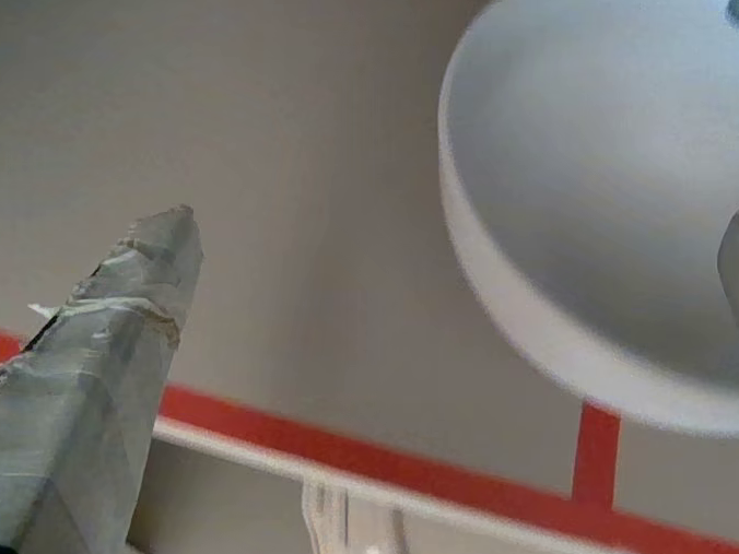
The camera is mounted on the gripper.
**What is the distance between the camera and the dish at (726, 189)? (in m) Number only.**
0.184

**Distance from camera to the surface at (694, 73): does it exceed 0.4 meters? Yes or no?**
no

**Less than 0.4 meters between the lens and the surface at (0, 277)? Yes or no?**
yes

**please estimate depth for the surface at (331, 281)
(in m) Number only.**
0.192

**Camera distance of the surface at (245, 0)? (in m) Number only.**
0.246

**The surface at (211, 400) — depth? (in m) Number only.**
0.176

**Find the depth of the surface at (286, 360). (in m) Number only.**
0.181

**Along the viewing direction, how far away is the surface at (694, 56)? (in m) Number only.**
0.178

